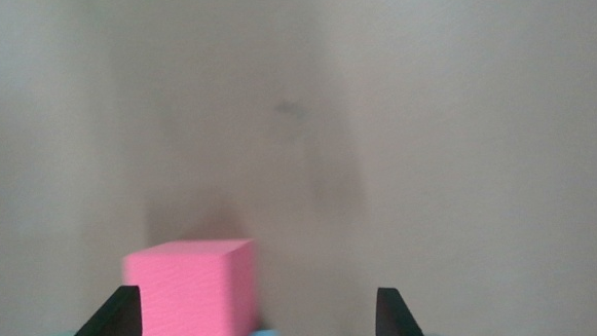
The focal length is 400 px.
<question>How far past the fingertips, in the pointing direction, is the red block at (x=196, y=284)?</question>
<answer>52 millimeters</answer>
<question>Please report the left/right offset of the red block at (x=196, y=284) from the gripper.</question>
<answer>37 millimeters to the left</answer>
